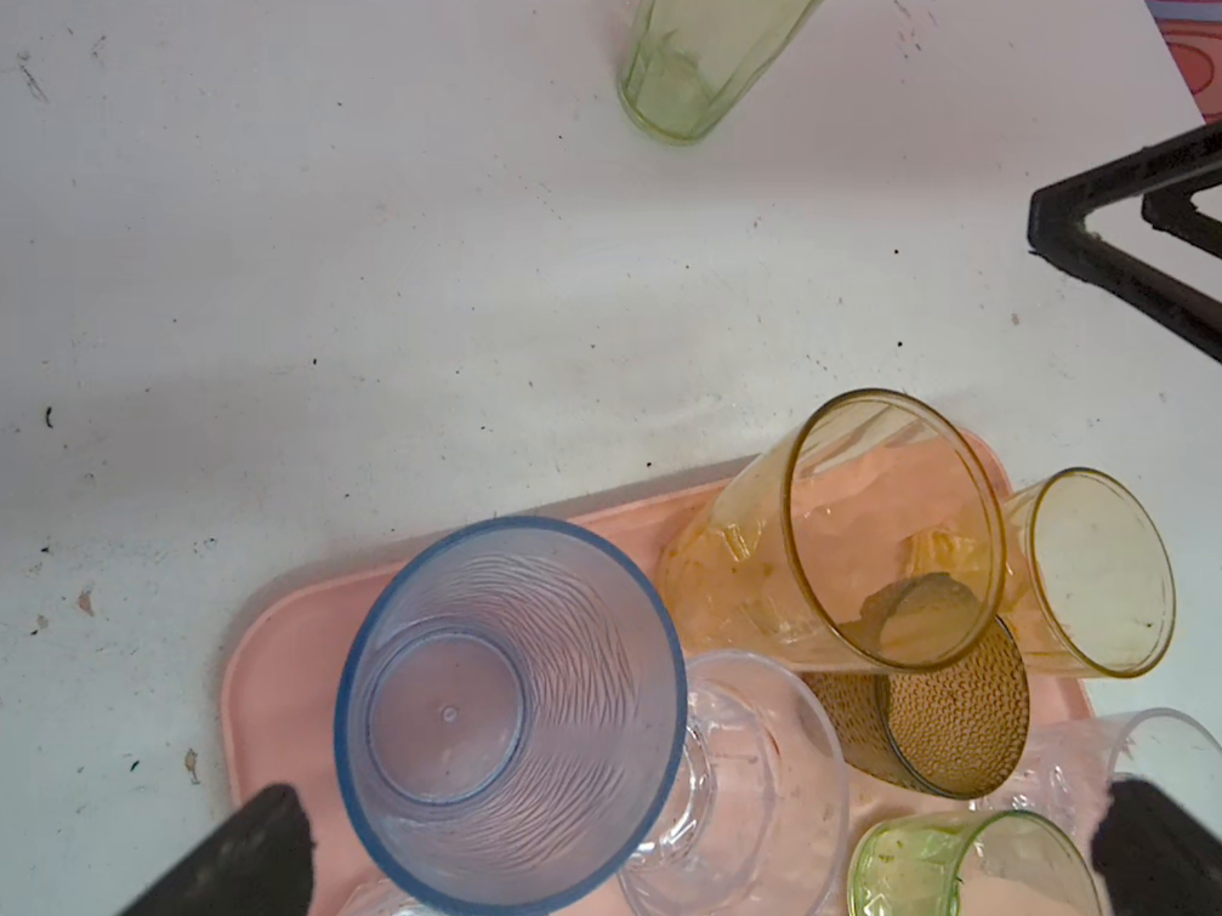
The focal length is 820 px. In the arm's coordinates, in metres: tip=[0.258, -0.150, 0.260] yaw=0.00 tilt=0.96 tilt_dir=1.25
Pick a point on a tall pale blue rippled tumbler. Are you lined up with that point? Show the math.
Tall pale blue rippled tumbler: pixel (516, 695)
Where the gripper would land if lowered straight down: (416, 798)
Offset right in the picture: about 0.032 m
Offset up in the picture: about 0.034 m
Picture right, in the arm's axes = (cos(yaw), sin(yaw)) = (cos(0.00), sin(0.00)) = (1.000, 0.000)
Picture up, in the arm's axes = (-sin(yaw), cos(yaw)) = (0.000, 1.000)
Move = offset right * picture right + offset up * picture up = 0.032 * (1.000, 0.000) + 0.034 * (0.000, 1.000) = (0.032, 0.034) m
New position = tip + move = (0.258, -0.150) + (0.032, 0.034) = (0.290, -0.116) m
Distance to move = sqrt(0.032^2 + 0.034^2) = 0.047 m
Lined up (within 0.02 m)? 0.047 >= 0.02, so no
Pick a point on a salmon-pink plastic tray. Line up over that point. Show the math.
Salmon-pink plastic tray: pixel (280, 680)
Where the gripper would land if lowered straight down: (416, 798)
Offset right in the picture: about -0.052 m
Offset up in the picture: about 0.037 m
Picture right, in the arm's axes = (cos(yaw), sin(yaw)) = (cos(0.00), sin(0.00)) = (1.000, 0.000)
Picture up, in the arm's axes = (-sin(yaw), cos(yaw)) = (0.000, 1.000)
Move = offset right * picture right + offset up * picture up = -0.052 * (1.000, 0.000) + 0.037 * (0.000, 1.000) = (-0.052, 0.037) m
New position = tip + move = (0.258, -0.150) + (-0.052, 0.037) = (0.206, -0.113) m
Distance to move = sqrt((-0.052)^2 + 0.037^2) = 0.064 m
Lined up already (within 0.02 m)? 0.064 >= 0.02, so no
